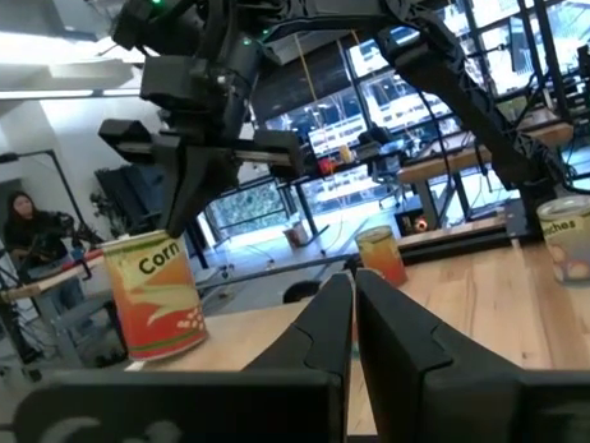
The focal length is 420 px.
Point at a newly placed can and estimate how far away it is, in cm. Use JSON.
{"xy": [147, 258], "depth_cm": 33.2}
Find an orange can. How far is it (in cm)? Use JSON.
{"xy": [377, 244], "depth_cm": 69.2}
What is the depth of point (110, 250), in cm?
33.5
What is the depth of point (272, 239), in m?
4.893
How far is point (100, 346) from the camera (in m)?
3.306
